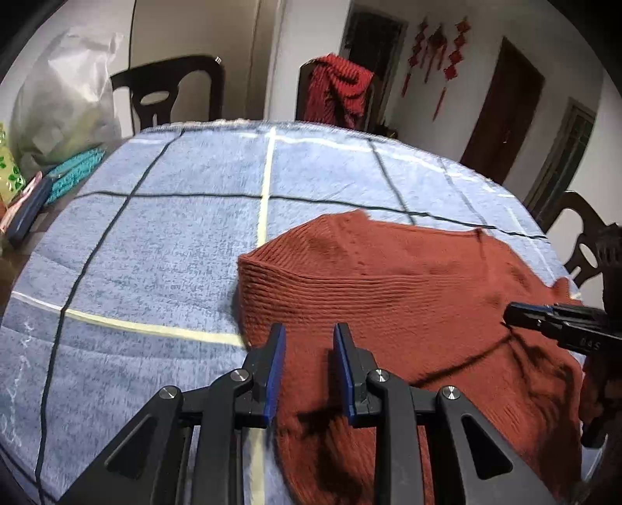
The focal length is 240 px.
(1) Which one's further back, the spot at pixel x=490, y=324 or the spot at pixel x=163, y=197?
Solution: spot at pixel x=163, y=197
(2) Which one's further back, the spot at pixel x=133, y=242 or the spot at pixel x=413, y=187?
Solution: spot at pixel x=413, y=187
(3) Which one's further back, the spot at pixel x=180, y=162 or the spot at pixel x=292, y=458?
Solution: spot at pixel x=180, y=162
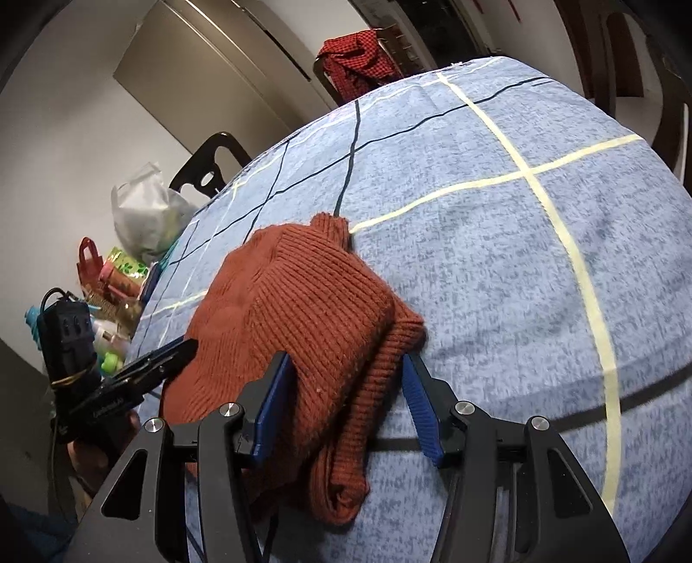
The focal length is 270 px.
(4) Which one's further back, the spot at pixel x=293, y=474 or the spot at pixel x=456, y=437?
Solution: spot at pixel x=293, y=474
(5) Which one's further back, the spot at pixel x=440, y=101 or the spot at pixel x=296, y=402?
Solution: spot at pixel x=440, y=101
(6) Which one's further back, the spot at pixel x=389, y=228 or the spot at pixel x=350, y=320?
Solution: spot at pixel x=389, y=228
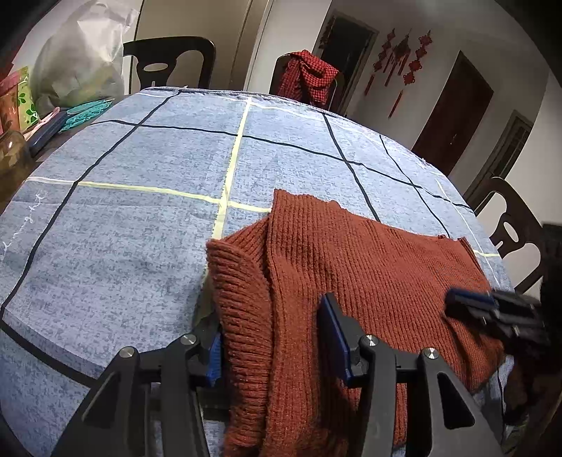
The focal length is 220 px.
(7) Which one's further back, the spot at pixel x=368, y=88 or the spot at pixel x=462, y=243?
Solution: spot at pixel x=368, y=88
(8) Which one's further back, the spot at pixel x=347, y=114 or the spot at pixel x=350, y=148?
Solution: spot at pixel x=347, y=114
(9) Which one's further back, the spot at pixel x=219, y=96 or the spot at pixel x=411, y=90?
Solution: spot at pixel x=411, y=90
